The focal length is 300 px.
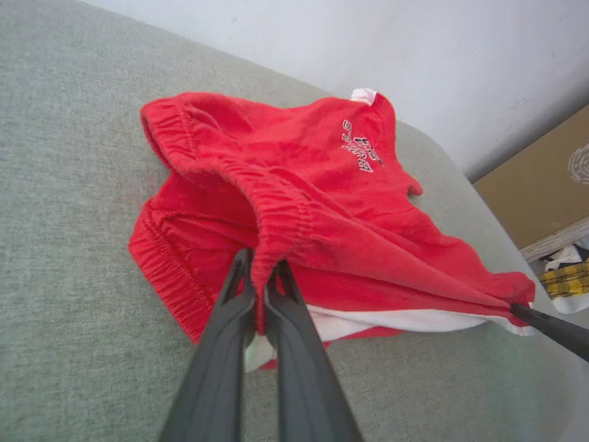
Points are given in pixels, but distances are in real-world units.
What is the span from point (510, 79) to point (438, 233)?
2.097 feet

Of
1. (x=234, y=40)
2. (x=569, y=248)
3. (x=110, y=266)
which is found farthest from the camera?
(x=569, y=248)

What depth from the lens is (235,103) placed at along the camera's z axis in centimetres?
21.0

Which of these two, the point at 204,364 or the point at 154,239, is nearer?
the point at 204,364

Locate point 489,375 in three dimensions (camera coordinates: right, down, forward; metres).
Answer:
(0.164, 0.130, 0.267)

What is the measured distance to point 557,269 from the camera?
3.871 feet

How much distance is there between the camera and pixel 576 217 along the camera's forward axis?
79.5 cm

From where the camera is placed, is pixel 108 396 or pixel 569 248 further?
pixel 569 248

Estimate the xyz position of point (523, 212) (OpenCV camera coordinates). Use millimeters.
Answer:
(643, -24, 890)

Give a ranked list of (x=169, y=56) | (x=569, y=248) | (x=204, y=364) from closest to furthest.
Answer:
(x=204, y=364), (x=169, y=56), (x=569, y=248)

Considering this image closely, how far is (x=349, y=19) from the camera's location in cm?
47.6

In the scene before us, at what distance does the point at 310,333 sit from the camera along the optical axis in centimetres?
7.0

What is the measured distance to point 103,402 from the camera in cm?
11.1

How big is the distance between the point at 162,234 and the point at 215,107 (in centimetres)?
9.8

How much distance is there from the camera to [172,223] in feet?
0.454

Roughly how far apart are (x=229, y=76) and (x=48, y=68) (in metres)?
0.157

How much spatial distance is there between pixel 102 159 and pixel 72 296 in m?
0.076

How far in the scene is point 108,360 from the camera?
117 millimetres

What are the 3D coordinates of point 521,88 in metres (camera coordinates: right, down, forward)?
(0.531, -0.313, 0.728)

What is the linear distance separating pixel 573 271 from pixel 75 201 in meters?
1.508

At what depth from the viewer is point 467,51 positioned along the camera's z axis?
0.591 m

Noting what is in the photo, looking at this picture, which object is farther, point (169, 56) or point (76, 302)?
point (169, 56)
